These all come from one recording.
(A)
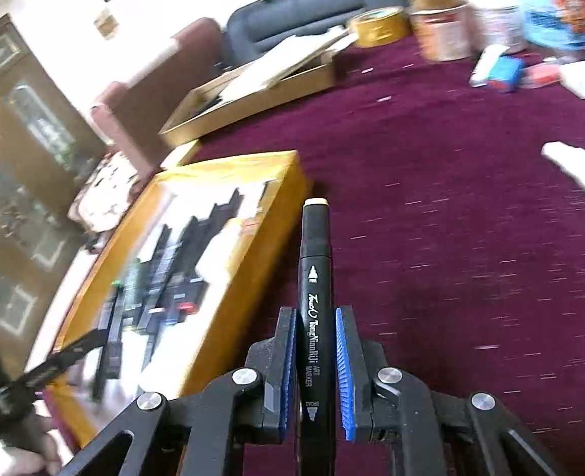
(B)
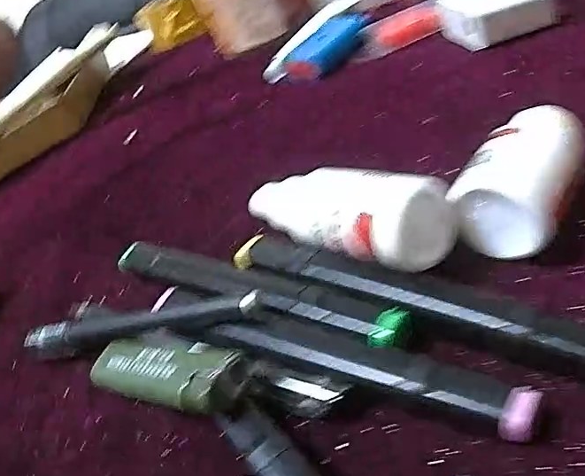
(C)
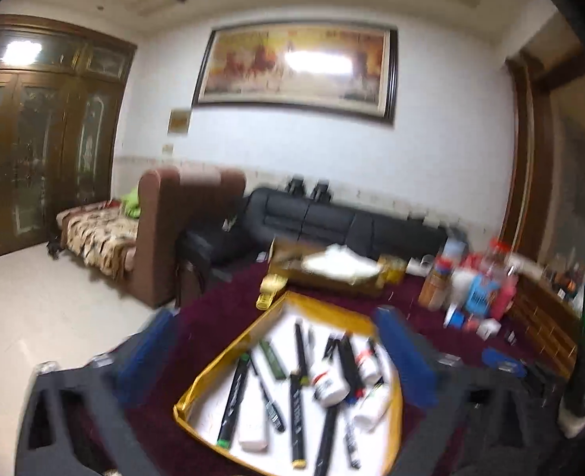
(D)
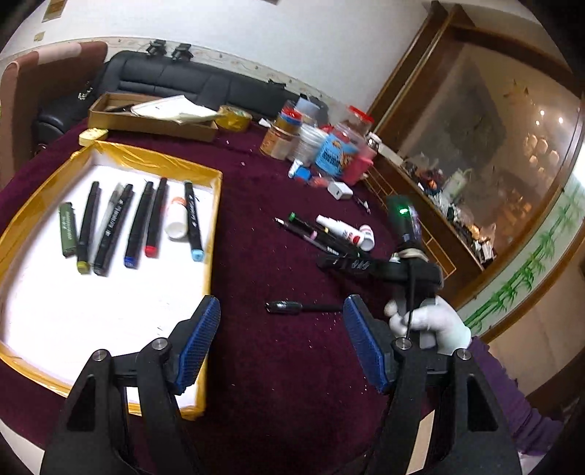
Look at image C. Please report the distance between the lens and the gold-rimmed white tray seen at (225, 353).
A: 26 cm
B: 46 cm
A
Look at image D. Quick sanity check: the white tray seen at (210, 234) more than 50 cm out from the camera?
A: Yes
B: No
B
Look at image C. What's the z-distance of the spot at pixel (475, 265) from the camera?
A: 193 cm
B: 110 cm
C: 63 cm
B
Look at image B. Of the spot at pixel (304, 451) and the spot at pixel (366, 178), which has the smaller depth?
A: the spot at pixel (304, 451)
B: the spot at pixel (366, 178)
A
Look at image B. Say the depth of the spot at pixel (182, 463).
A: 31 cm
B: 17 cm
B
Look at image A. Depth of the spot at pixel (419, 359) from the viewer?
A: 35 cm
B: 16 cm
B
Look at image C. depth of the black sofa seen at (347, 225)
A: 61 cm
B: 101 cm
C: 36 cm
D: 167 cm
D
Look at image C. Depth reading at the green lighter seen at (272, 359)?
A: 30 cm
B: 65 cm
A
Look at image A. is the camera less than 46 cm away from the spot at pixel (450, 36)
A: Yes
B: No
A
